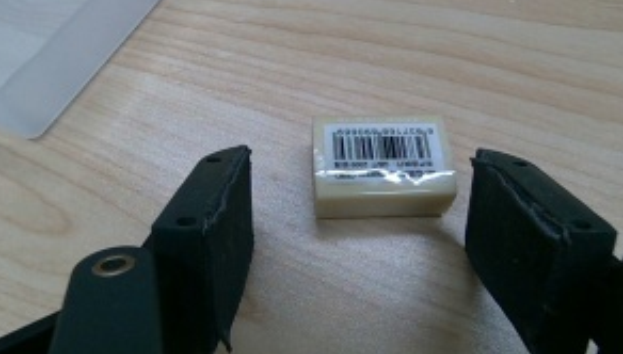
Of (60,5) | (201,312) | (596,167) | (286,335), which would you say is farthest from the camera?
(60,5)

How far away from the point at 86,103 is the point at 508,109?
11.8 cm

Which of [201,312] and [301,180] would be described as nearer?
[201,312]

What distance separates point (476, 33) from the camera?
0.476 feet

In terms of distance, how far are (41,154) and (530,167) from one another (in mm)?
116

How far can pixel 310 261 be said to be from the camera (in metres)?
0.11

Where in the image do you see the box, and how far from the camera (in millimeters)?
(33, 30), 141 millimeters

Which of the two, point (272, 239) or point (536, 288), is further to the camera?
point (272, 239)

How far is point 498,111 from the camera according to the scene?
130 mm

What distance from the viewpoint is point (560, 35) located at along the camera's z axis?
14.6 centimetres

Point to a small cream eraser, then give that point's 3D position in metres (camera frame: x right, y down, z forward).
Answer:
[385, 167], at (0.017, -0.002, 0.105)

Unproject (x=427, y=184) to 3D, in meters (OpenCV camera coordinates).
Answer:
(0.024, 0.001, 0.094)

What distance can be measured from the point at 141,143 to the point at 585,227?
103 millimetres

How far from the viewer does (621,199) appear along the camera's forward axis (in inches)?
4.64

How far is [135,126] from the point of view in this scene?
4.94 inches

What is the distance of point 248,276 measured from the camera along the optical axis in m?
0.11

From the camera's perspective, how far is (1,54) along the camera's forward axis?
13.7cm

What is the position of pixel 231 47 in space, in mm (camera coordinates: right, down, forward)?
(-24, -39, 140)

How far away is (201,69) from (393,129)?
0.199ft
